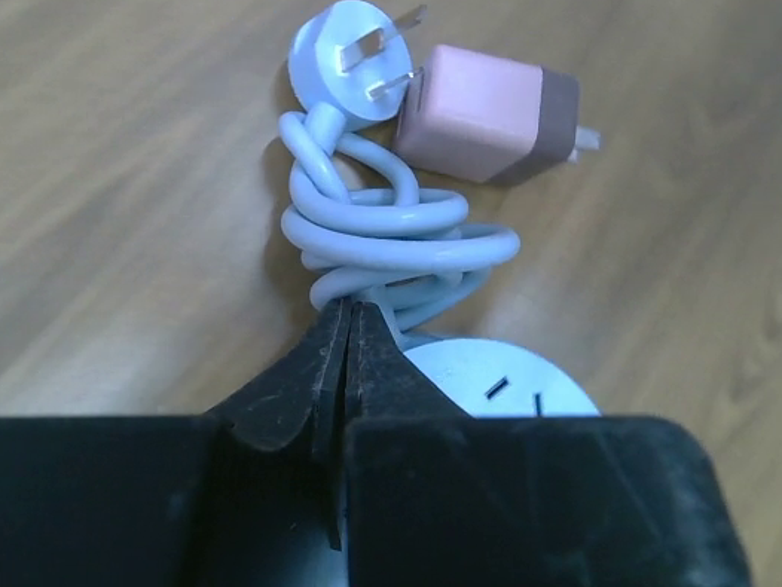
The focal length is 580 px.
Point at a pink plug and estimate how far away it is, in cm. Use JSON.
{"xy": [485, 119], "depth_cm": 15.9}
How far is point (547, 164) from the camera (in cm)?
17.3
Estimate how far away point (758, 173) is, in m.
0.233
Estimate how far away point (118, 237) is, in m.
0.164
